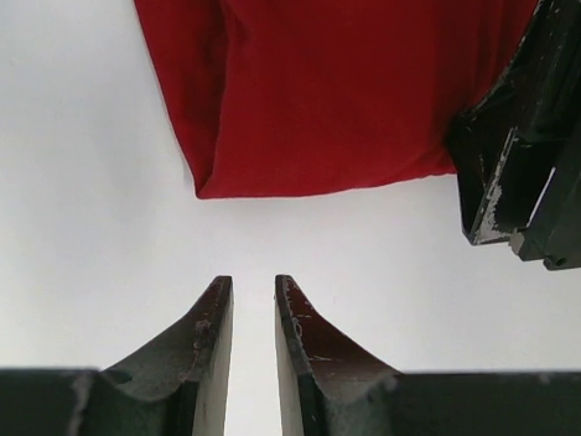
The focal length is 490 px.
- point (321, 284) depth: 265 millimetres
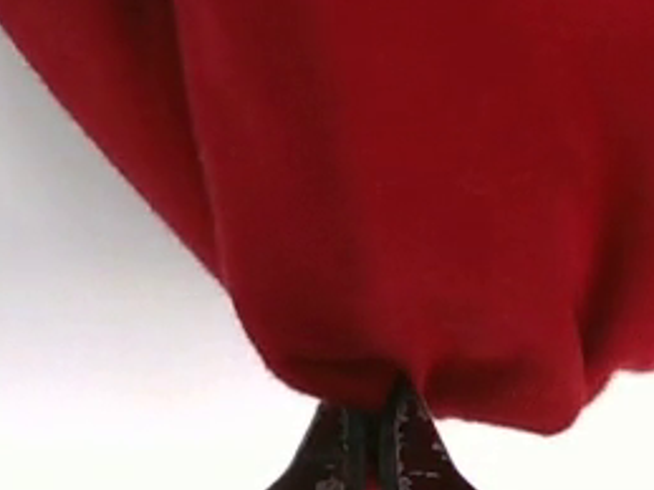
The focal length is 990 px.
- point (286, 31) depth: 123 millimetres
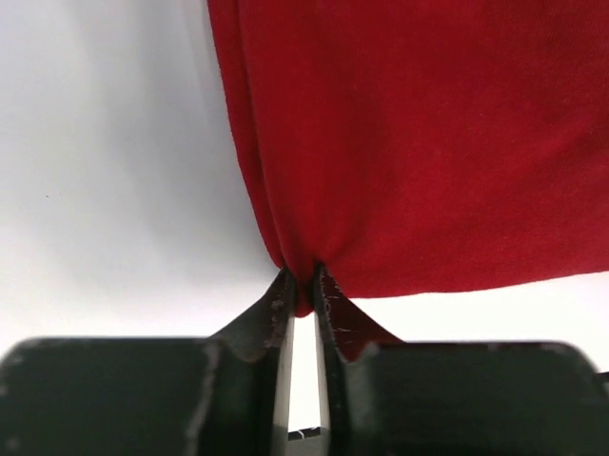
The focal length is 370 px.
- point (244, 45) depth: 104 millimetres
